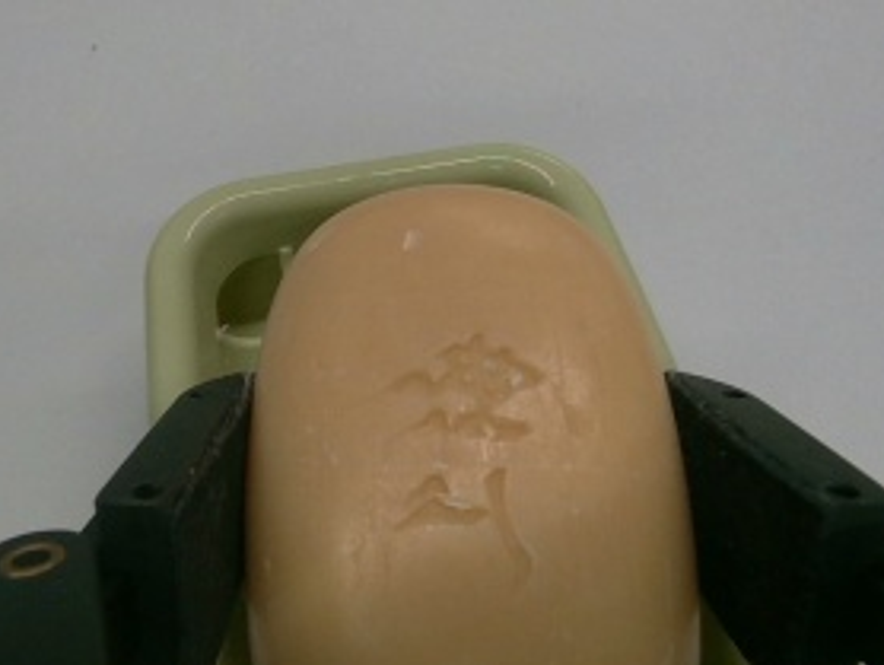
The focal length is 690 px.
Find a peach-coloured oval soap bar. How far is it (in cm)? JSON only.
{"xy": [475, 596], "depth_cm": 7.1}
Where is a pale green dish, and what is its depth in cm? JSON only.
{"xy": [227, 243], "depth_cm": 12.9}
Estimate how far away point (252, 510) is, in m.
0.082
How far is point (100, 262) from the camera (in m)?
0.161
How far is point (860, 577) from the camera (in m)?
0.066
